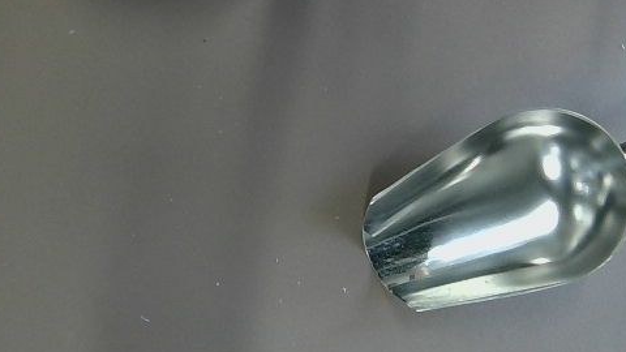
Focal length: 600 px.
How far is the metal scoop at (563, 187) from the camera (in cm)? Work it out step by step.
Physical span ≈ 9.6 cm
Opposite edges: (548, 109), (581, 275)
Span in the image = sqrt((581 - 548)^2 + (275 - 109)^2) = 169 px
Depth = focal length * physical span / span in the image = 600 * 9.6 / 169 = 34.1 cm
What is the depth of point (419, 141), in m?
0.364
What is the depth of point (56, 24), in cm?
35.8
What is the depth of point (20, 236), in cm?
35.3
